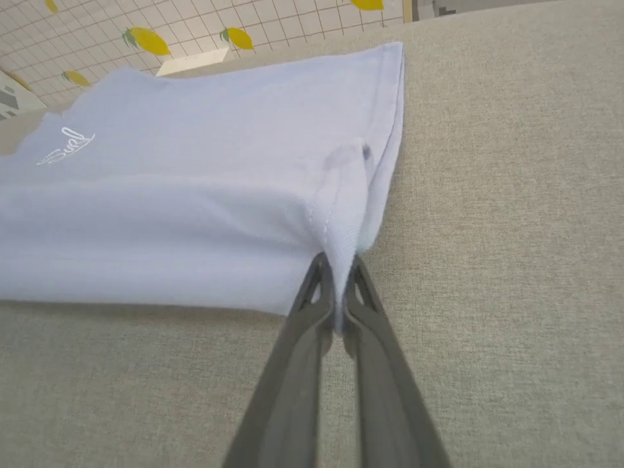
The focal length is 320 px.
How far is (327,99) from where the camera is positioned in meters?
0.266

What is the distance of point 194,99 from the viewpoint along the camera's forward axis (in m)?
0.317

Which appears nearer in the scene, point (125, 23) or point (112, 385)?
point (112, 385)

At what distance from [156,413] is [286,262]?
13.2cm

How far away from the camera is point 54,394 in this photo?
0.220 m

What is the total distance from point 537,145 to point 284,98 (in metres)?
0.200

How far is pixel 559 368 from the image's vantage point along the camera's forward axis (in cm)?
14.3

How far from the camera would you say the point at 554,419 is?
0.443ft

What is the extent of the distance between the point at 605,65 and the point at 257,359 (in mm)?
327

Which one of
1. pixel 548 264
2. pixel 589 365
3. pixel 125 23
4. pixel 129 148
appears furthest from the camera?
pixel 125 23

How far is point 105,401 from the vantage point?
0.676 feet

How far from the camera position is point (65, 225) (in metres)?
0.193

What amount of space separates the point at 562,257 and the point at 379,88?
17.7 cm

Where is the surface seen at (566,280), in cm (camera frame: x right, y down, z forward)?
(13.3, 2.4, 15.9)

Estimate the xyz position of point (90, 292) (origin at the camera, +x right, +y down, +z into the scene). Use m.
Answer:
(-0.128, 0.034, 0.189)

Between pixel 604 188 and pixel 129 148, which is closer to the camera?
pixel 604 188

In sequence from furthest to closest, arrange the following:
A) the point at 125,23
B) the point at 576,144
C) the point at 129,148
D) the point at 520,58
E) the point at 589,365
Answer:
the point at 125,23 > the point at 129,148 > the point at 520,58 > the point at 576,144 > the point at 589,365

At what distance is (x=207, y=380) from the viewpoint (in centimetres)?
19.1

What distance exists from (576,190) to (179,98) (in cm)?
34.4

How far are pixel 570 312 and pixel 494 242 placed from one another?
0.162 ft

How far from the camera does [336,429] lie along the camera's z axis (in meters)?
0.159

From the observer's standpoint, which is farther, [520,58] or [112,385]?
[520,58]

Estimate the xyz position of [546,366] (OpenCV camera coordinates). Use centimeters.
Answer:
(11.1, 6.3, 14.5)
